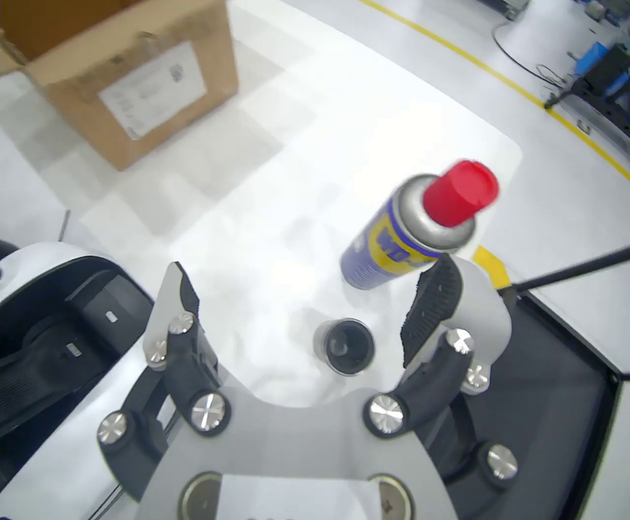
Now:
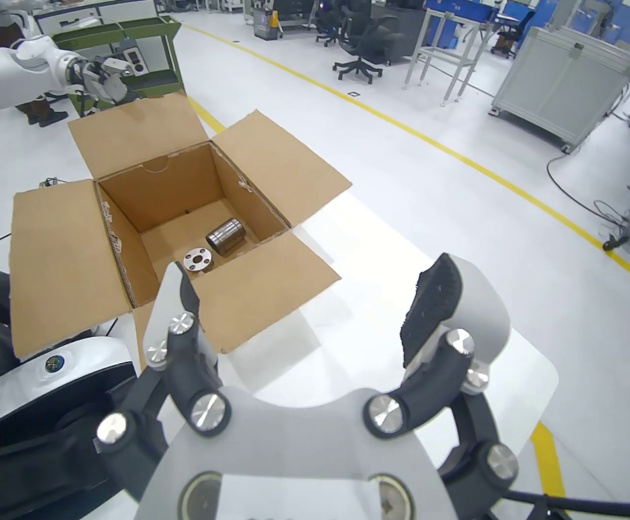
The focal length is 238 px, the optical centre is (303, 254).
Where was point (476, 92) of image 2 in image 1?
out of view
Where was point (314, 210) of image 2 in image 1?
out of view
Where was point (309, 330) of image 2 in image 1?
[267, 136]
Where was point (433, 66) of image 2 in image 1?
out of view
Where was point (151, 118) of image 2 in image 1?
out of view
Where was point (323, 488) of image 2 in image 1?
on the gripper
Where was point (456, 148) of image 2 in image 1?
[401, 13]
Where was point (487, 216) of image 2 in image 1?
[437, 83]
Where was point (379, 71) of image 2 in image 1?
out of view
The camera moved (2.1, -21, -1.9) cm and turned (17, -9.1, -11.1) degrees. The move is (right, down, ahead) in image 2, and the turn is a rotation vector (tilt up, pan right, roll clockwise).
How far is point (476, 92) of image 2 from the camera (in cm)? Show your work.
Same point in image 1: out of view, so can't triangulate
Depth: about 290.3 cm
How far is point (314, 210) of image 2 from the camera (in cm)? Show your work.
Same point in image 1: out of view, so can't triangulate
Depth: about 36.0 cm
